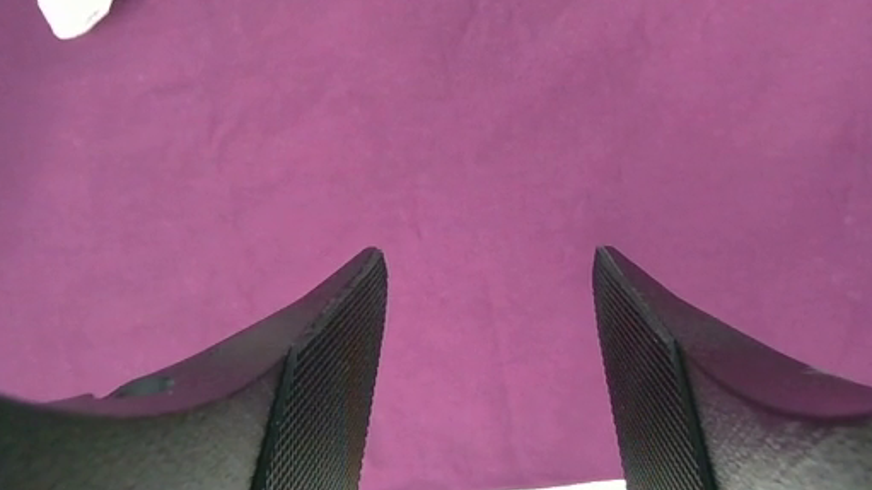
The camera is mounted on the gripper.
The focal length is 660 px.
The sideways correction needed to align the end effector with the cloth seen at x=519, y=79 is 0.011 m right.
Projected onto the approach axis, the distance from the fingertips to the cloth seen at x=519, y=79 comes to 0.125 m.
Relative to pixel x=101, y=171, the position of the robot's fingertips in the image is lower.
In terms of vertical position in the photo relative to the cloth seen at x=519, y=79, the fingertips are further down.
